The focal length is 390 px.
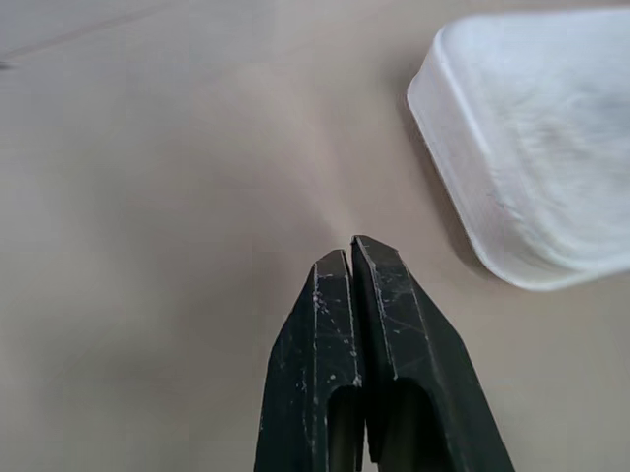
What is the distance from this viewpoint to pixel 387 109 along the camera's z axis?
0.487ft

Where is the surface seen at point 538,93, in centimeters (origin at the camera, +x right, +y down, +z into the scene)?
(7.6, -4.9, 13.0)

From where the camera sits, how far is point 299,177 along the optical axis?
13.2cm

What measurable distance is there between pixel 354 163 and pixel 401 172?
0.017 metres

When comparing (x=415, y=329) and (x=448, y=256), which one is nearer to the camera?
(x=415, y=329)

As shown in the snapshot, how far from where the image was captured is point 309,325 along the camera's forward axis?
6.4 cm

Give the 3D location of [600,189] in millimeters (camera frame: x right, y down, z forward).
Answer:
(87, -15, 117)

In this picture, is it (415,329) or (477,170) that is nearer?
(415,329)

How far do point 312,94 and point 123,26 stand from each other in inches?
3.26

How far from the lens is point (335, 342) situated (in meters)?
0.061

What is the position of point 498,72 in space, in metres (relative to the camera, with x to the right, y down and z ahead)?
(0.062, -0.056, 0.130)

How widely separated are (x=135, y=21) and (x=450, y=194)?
0.143 m

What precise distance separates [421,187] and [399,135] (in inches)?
0.90

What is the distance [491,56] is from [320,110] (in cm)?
6.2

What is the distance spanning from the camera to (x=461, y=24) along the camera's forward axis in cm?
13.9

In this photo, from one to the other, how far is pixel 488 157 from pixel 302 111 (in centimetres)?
6.7

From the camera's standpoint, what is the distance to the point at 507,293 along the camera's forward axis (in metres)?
0.123

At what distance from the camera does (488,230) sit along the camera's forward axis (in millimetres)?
122

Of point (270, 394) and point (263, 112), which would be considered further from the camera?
point (263, 112)

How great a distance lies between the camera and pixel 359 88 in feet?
0.497

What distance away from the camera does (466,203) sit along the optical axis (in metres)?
0.129
